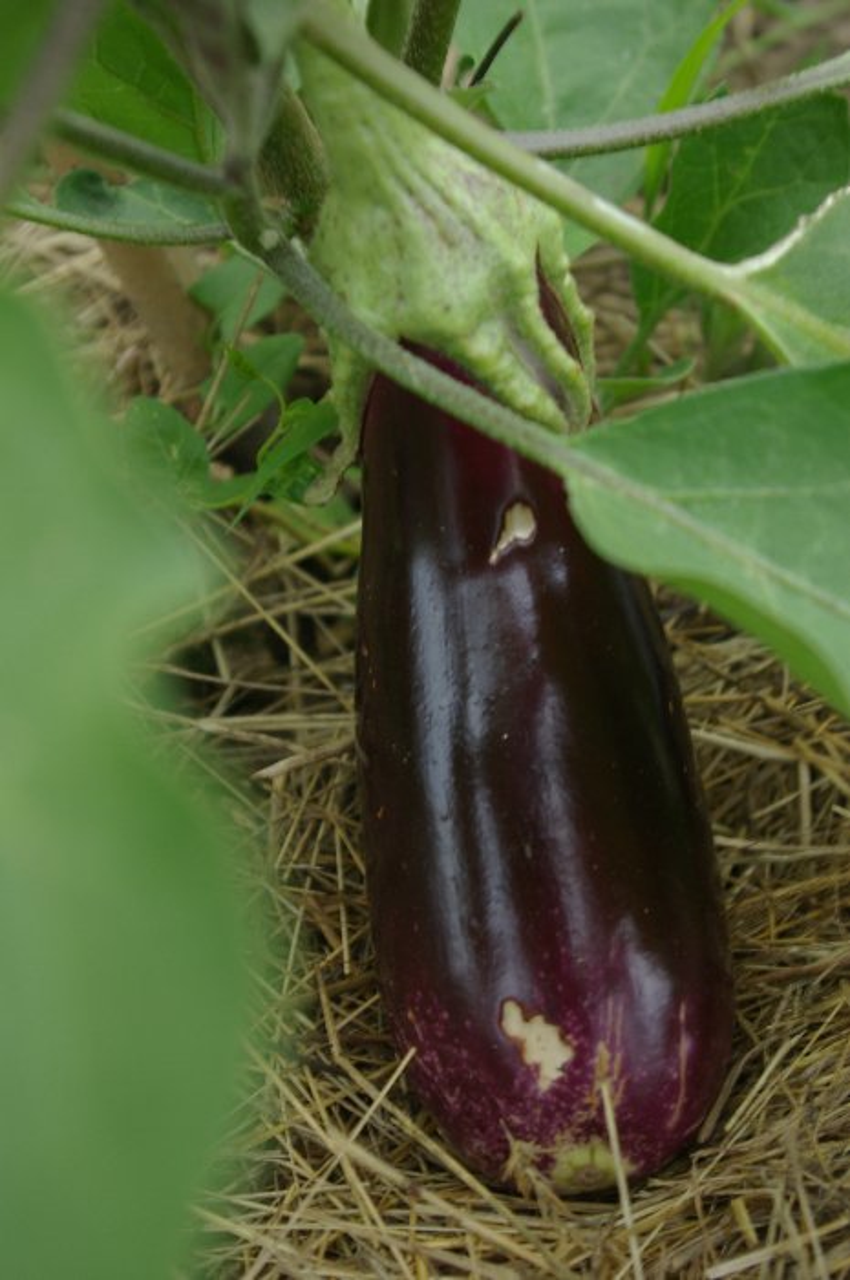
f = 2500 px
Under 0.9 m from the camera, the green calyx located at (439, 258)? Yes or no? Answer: Yes.
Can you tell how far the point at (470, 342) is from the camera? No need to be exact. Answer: 0.51 m.
